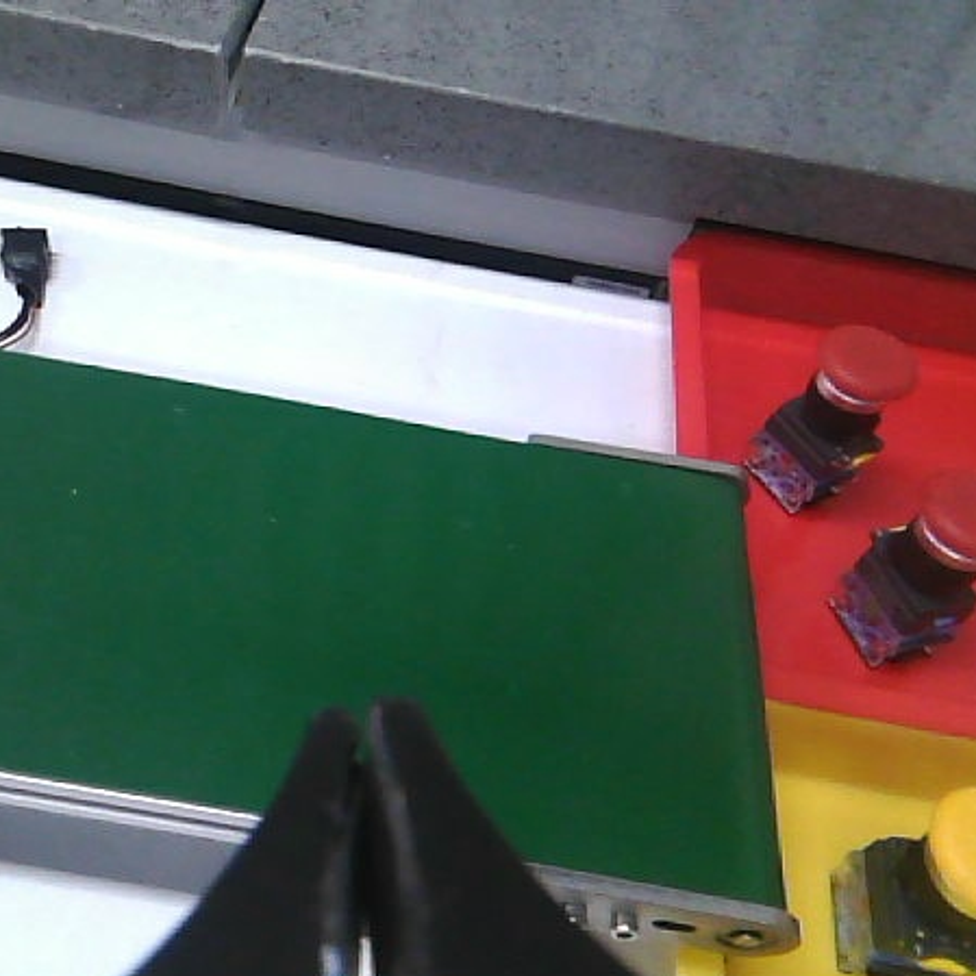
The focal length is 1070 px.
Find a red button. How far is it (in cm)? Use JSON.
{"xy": [866, 359], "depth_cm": 40.6}
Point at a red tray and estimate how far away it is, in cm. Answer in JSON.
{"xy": [759, 298], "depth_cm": 52.2}
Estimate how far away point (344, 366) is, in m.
0.486
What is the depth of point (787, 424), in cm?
44.0
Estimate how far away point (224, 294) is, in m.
0.507
